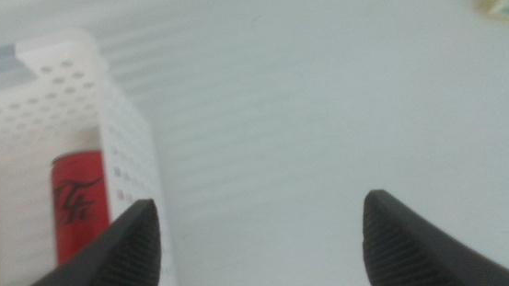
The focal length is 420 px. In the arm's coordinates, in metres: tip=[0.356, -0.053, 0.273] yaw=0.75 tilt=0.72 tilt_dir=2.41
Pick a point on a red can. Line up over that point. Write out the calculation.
Red can: at (78, 205)
Spot straight below the gripper: (284, 257)
Gap right in the picture ≈ -0.154 m
Gap up in the picture ≈ 0.040 m
Picture right, in the arm's axes = (cos(yaw), sin(yaw)) = (cos(0.75), sin(0.75)) = (0.732, 0.682)
Picture up, in the arm's axes = (-sin(yaw), cos(yaw)) = (-0.682, 0.732)
Move = gap right · picture right + gap up · picture up = -0.154 · (0.732, 0.682) + 0.040 · (-0.682, 0.732) = (-0.140, -0.076) m
Target = tip + move = (0.356, -0.053) + (-0.140, -0.076) = (0.216, -0.129) m
Distance to move = √((-0.140)² + (-0.076)²) = 0.159 m
Lined up to begin with (within 0.02 m)? 0.159 ≥ 0.02, so no
